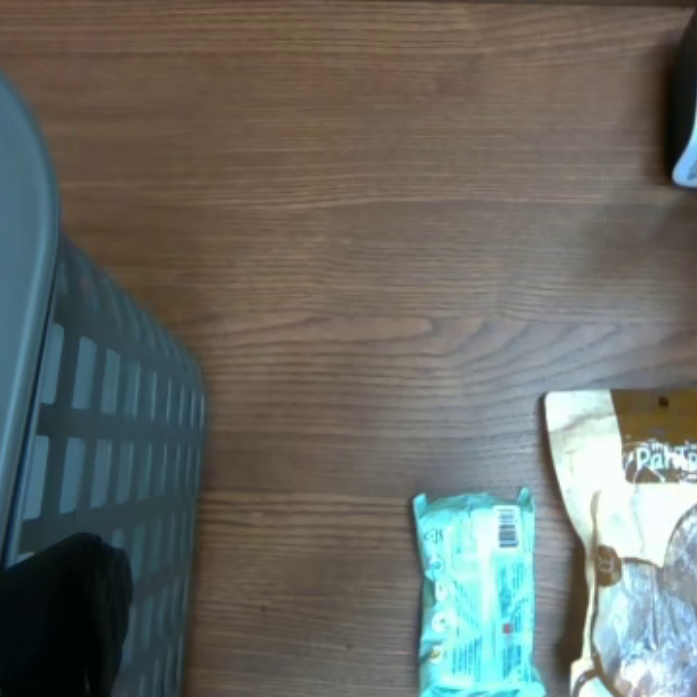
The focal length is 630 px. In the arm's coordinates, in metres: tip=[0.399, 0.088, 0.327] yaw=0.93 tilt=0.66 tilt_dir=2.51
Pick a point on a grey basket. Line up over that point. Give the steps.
Grey basket: pixel (0, 395)
Where the gripper would land: (419, 502)
Gap right in the image ≈ -0.088 m
Gap up in the image ≈ 0.031 m
Image right, in the arm's axes = (cos(yaw), sin(yaw)) = (cos(0.93), sin(0.93)) = (0.598, 0.802)
Image up, in the arm's axes = (-sin(yaw), cos(yaw)) = (-0.802, 0.598)
Move = gap right × image right + gap up × image up = -0.088 × (0.598, 0.802) + 0.031 × (-0.802, 0.598) = (-0.077, -0.052) m
Target = tip + move = (0.399, 0.088) + (-0.077, -0.052) = (0.322, 0.036) m
Distance to move = √((-0.077)² + (-0.052)²) = 0.093 m
Lined up to begin with (within 0.02 m)? 0.093 ≥ 0.02, so no
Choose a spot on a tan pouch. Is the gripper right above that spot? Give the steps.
Tan pouch: pixel (668, 455)
Where the gripper would land: (419, 502)
Gap right in the image ≈ 0.154 m
Gap up in the image ≈ 0.030 m
Image right, in the arm's axes = (cos(yaw), sin(yaw)) = (cos(0.93), sin(0.93)) = (0.598, 0.802)
Image up, in the arm's axes = (-sin(yaw), cos(yaw)) = (-0.802, 0.598)
Move = gap right × image right + gap up × image up = 0.154 × (0.598, 0.802) + 0.030 × (-0.802, 0.598) = (0.068, 0.141) m
Target = tip + move = (0.399, 0.088) + (0.068, 0.141) = (0.467, 0.229) m
Distance to move = √(0.068² + 0.141²) = 0.157 m
Lined up (within 0.02 m)? 0.157 ≥ 0.02, so no
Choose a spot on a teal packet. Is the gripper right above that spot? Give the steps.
Teal packet: pixel (475, 529)
Where the gripper would land: (419, 502)
Gap right in the image ≈ 0.036 m
Gap up in the image ≈ -0.016 m
Image right, in the arm's axes = (cos(yaw), sin(yaw)) = (cos(0.93), sin(0.93)) = (0.598, 0.802)
Image up, in the arm's axes = (-sin(yaw), cos(yaw)) = (-0.802, 0.598)
Move = gap right × image right + gap up × image up = 0.036 × (0.598, 0.802) + (-0.016) × (-0.802, 0.598) = (0.034, 0.019) m
Target = tip + move = (0.399, 0.088) + (0.034, 0.019) = (0.433, 0.107) m
Distance to move = √(0.034² + 0.019²) = 0.039 m
Lined up (within 0.02 m)? 0.039 ≥ 0.02, so no
